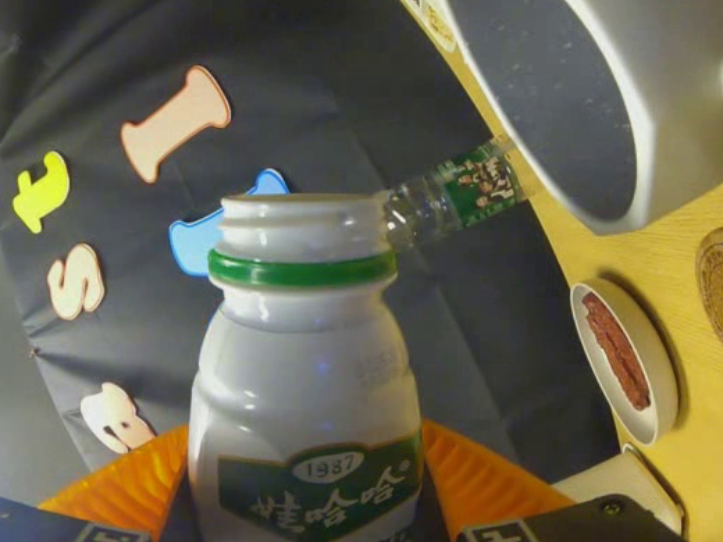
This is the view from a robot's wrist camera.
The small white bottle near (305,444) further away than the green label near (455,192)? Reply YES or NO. NO
